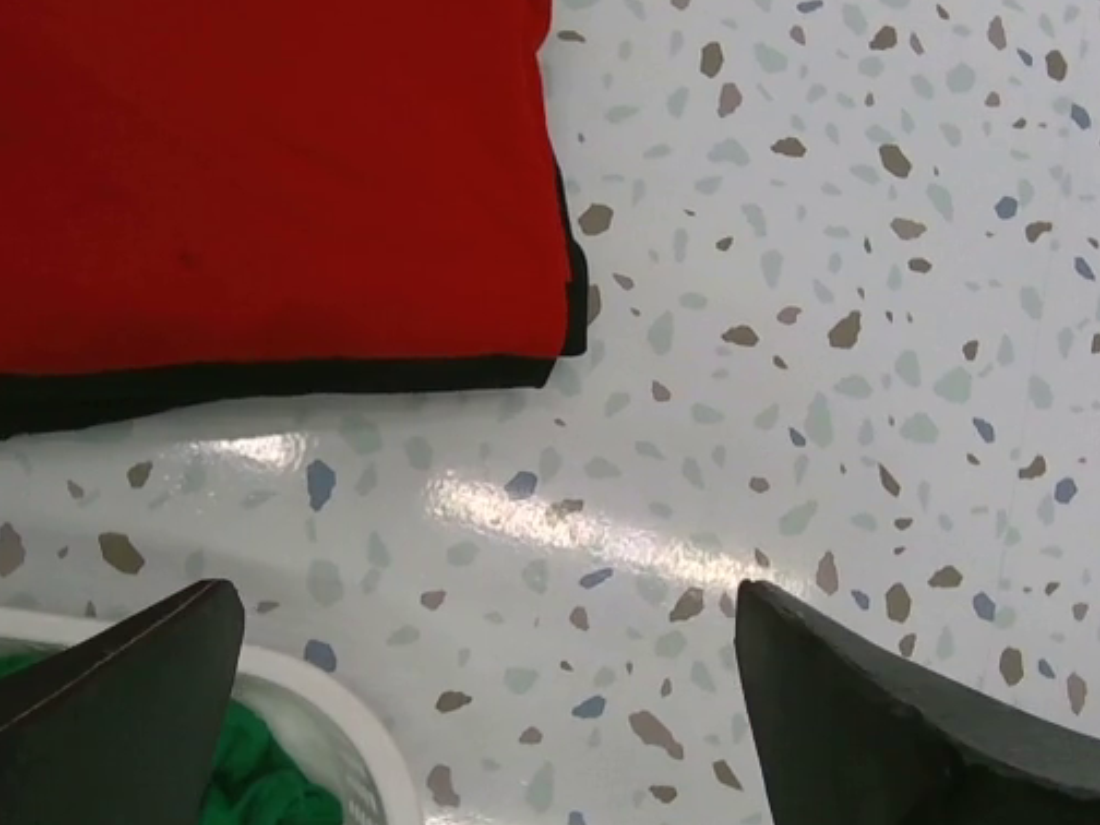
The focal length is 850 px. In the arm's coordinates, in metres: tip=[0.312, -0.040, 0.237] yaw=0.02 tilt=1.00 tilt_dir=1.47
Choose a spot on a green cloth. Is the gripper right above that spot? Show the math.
Green cloth: at (267, 823)
Spot straight below the gripper: (406, 593)
Gap right in the picture ≈ -0.051 m
Gap up in the picture ≈ -0.083 m
Picture right, in the arm's axes = (cos(yaw), sin(yaw)) = (cos(0.02), sin(0.02)) = (1.000, 0.020)
Picture up, in the arm's axes = (-sin(yaw), cos(yaw)) = (-0.020, 1.000)
Move = gap right × picture right + gap up × picture up = -0.051 × (1.000, 0.020) + (-0.083) × (-0.020, 1.000) = (-0.049, -0.084) m
New position = tip + move = (0.312, -0.040) + (-0.049, -0.084) = (0.263, -0.124) m
Distance to move = √((-0.049)² + (-0.084)²) = 0.097 m
Lined up (within 0.02 m)? 0.097 ≥ 0.02, so no
